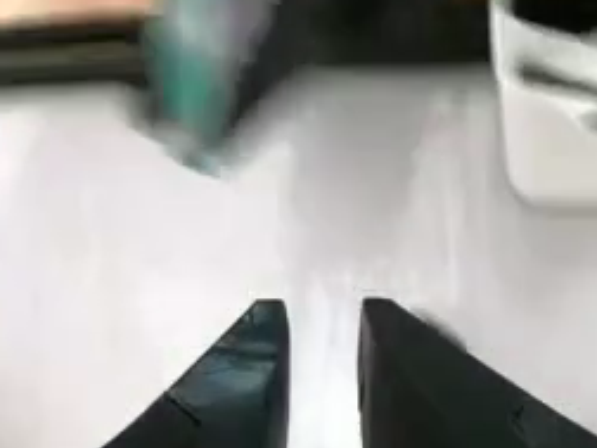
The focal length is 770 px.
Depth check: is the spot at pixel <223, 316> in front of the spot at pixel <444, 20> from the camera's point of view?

Yes.

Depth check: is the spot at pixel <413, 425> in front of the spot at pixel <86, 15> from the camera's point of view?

Yes.

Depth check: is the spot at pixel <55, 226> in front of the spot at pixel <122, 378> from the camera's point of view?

No.

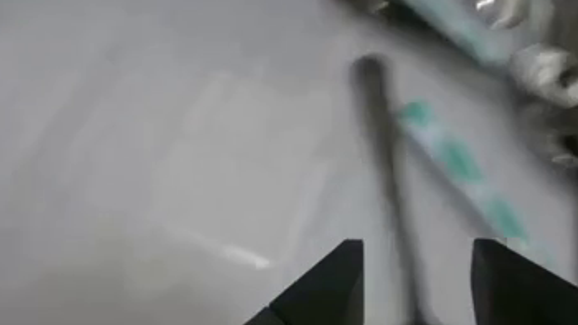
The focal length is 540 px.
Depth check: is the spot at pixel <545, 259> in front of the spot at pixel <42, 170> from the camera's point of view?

No.

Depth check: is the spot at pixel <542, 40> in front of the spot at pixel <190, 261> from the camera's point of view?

No.

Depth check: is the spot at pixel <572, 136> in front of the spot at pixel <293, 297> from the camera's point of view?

No.

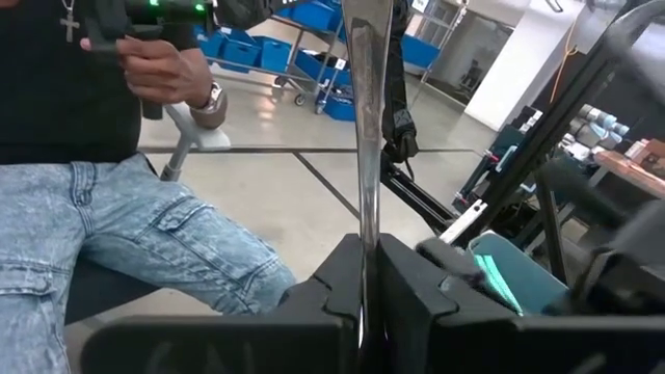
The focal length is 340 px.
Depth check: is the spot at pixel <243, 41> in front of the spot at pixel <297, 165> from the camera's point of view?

No.

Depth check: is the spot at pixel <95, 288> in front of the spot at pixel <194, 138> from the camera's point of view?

Yes.

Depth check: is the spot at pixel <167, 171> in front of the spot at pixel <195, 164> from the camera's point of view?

Yes.

